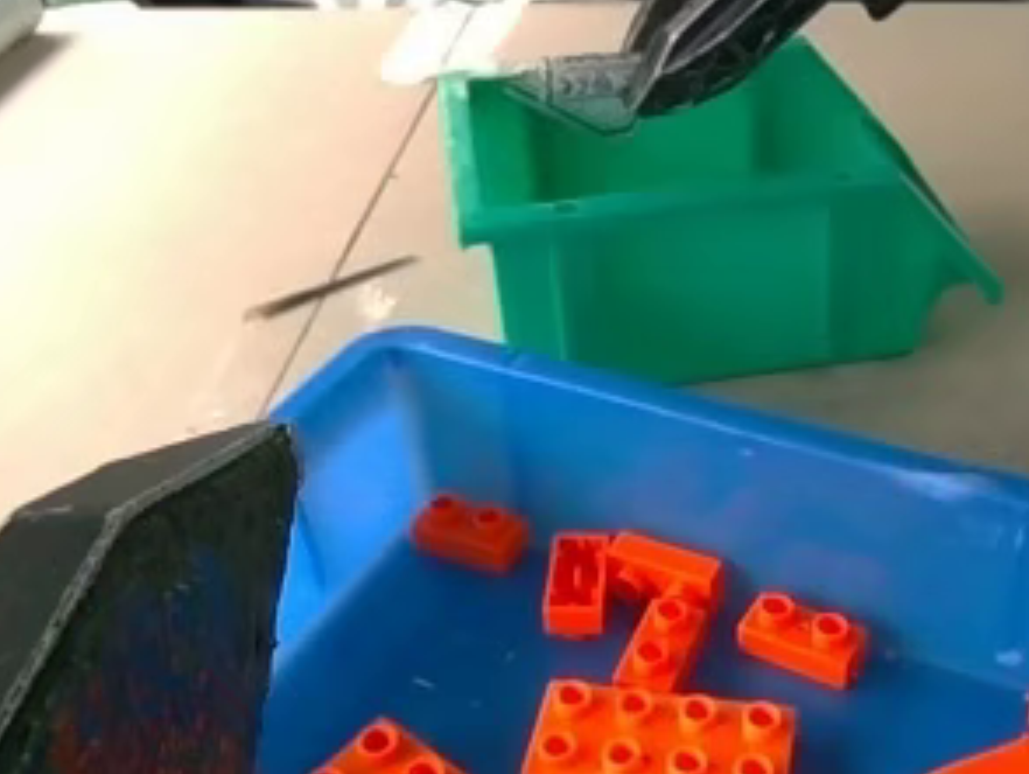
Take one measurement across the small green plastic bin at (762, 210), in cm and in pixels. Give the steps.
True span ≈ 12.9 cm
Edge pixels: (463, 239), (933, 194)
Apparent span = sqrt((933 - 463)^2 + (239 - 194)^2) = 472 px
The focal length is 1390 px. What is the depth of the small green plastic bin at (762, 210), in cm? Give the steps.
Depth = focal length * true span / apparent span = 1390 * 12.9 / 472 = 38.0 cm
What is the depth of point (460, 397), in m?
0.35
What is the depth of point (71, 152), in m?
0.59
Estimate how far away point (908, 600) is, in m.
0.32
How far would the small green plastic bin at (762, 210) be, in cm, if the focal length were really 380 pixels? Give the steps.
Depth = focal length * true span / apparent span = 380 * 12.9 / 472 = 10.4 cm
